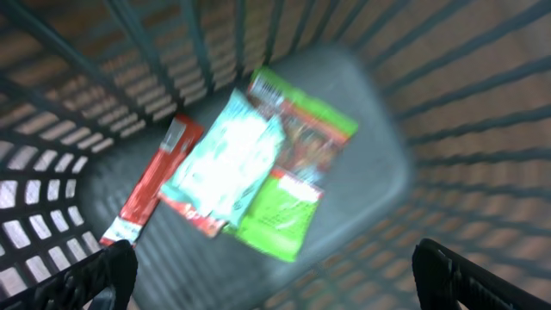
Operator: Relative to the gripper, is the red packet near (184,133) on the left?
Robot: Yes.
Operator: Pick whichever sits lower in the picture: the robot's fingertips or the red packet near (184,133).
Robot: In the picture, the robot's fingertips appear lower than the red packet near (184,133).
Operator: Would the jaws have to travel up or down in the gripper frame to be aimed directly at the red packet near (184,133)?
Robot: For pointing at the red packet near (184,133), the required vertical shift in the gripper's frame is down.
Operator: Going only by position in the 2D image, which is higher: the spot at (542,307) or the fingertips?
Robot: The fingertips are higher in the 2D image.
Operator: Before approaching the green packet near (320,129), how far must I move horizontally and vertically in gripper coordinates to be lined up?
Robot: To center the green packet near (320,129) on the tool axis, the gripper moves 2.0 inches right and 1.7 inches down.
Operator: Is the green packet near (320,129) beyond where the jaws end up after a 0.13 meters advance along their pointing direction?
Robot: Yes.
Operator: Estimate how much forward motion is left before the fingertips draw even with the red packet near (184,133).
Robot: About 8.4 inches.
